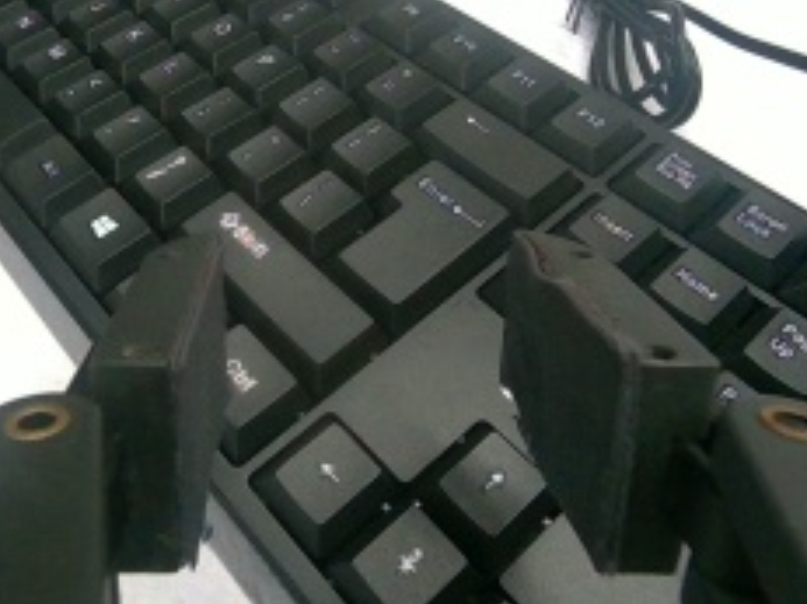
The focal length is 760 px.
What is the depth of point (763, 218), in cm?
15.1
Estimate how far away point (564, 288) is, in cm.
8.3
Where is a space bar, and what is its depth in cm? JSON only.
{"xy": [5, 123], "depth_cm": 18.6}
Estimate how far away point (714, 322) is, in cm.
13.8
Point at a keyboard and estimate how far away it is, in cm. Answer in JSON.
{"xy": [172, 75], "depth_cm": 19.0}
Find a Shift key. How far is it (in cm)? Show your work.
Pixel: (302, 315)
Opposite edges: (246, 321), (307, 258)
Apparent span = √((307 − 246)² + (321 − 258)²) = 88 px
Real span ≈ 1.7 cm
Distance = focal length × real span ÷ apparent span = 760 × 1.7 ÷ 88 = 14.7 cm
